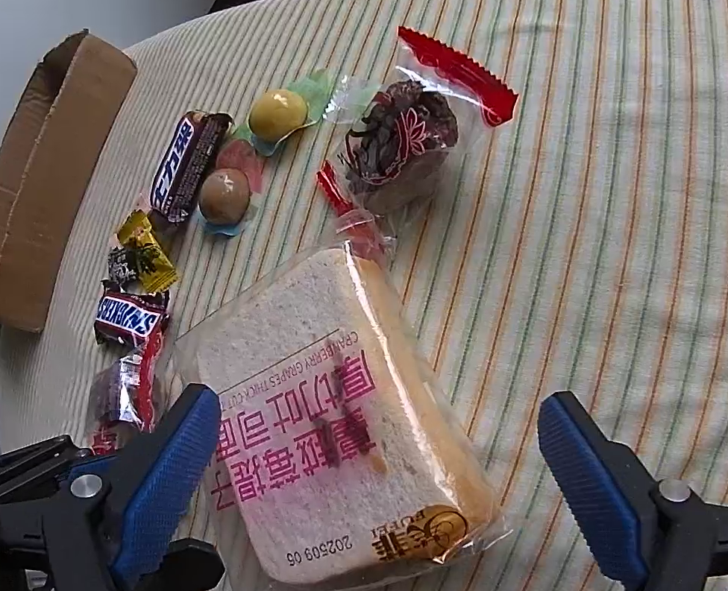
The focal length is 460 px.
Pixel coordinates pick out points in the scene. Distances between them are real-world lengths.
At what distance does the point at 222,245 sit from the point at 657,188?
0.201 meters

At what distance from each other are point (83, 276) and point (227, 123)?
0.618 ft

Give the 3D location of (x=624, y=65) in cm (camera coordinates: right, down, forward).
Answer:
(9.9, -8.6, 13.7)

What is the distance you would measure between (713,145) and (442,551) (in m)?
0.152

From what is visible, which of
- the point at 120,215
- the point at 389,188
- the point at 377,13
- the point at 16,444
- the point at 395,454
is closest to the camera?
the point at 395,454

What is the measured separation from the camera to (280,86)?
0.240 m

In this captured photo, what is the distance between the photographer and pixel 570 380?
0.425 ft

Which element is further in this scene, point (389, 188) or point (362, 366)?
point (389, 188)

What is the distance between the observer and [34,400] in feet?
1.093

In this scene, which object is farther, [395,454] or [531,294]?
[531,294]

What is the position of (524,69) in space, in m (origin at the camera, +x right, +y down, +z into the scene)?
(0.065, -0.091, 0.162)

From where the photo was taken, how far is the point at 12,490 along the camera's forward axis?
131 millimetres

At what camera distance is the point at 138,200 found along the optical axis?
29.2 cm

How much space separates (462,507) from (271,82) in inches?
9.54

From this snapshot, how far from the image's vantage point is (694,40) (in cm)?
12.1

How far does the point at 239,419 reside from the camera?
0.485ft

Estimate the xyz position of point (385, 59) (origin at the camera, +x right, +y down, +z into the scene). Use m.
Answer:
(0.010, -0.116, 0.204)

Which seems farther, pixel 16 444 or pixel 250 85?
pixel 16 444

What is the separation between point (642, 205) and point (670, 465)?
3.24 inches

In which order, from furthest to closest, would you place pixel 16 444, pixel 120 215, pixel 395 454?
pixel 16 444 > pixel 120 215 > pixel 395 454

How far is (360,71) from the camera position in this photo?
21.1 cm

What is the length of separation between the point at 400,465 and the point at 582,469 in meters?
0.050

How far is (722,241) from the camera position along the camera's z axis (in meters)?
0.110
